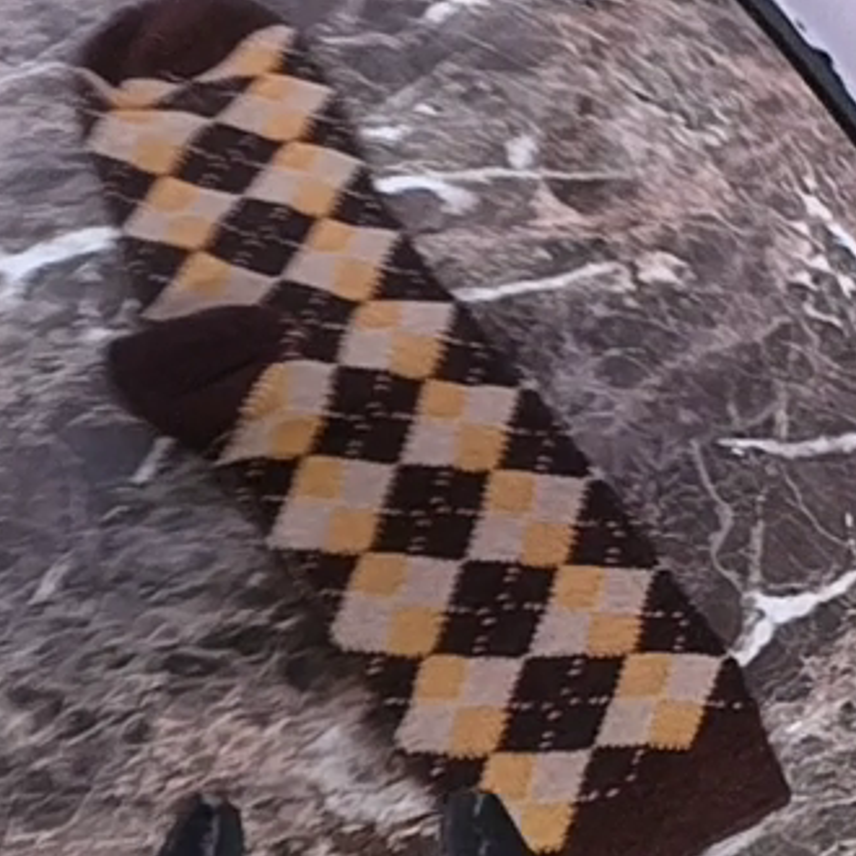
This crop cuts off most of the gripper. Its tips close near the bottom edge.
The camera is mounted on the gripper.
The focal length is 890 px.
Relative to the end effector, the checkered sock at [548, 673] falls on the right.
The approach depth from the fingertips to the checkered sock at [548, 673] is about 0.10 m.
